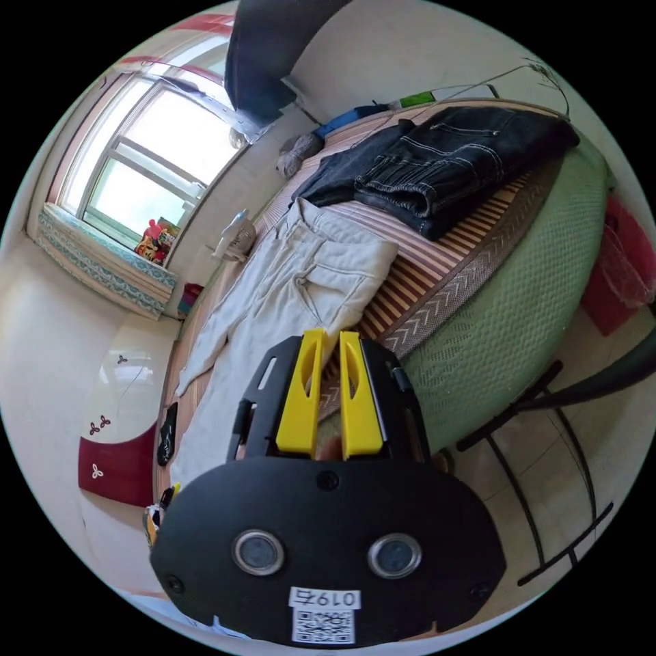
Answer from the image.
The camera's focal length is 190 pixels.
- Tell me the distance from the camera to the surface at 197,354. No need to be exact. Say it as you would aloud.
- Eight hundred four millimetres
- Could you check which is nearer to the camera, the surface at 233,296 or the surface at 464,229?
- The surface at 464,229
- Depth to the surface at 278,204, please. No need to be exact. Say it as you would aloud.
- One thousand six millimetres
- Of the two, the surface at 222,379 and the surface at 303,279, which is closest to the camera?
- The surface at 303,279
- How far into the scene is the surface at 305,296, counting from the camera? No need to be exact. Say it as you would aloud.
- Three hundred six millimetres
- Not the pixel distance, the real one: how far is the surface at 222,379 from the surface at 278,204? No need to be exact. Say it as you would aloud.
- One thousand fifty-nine millimetres
